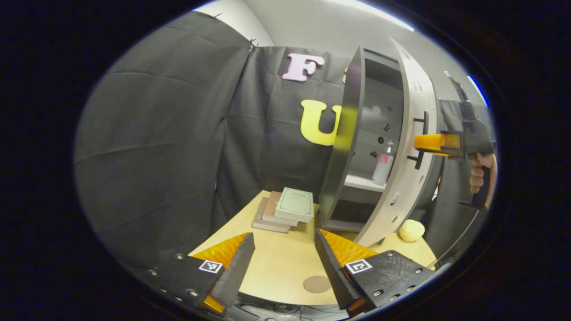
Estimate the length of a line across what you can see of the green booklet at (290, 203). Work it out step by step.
Real span ≈ 17.1 cm
Opposite edges: (278, 201), (313, 208)
Apparent span = √((313 - 278)² + (208 - 201)²) = 36 px
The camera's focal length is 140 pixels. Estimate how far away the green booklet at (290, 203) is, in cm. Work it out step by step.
Distance = focal length · real span / apparent span = 140 · 17.1 / 36 = 66.5 cm
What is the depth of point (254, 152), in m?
0.95
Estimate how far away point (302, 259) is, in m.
0.43
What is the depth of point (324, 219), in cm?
50.1
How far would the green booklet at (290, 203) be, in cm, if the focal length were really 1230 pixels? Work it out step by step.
Distance = focal length · real span / apparent span = 1230 · 17.1 / 36 = 584.2 cm
